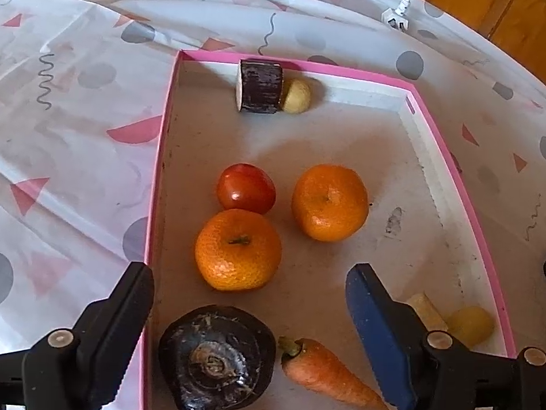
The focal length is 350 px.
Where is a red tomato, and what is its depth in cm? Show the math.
Position in the image: (245, 186)
Endpoints: (216, 184), (276, 192)
Size in pixels = sqrt((276 - 216)^2 + (192 - 184)^2) = 61 px
True size: about 3.1 cm
Depth = focal length * true size / size in pixels = 350 * 3.1 / 61 = 17.8 cm
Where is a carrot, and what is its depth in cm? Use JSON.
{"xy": [329, 372], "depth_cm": 13.2}
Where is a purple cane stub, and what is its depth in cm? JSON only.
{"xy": [260, 86], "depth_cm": 21.8}
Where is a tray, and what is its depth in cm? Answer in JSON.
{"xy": [159, 176], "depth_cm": 17.2}
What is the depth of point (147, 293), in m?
0.105
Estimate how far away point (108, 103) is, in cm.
23.0
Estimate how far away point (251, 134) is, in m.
0.231
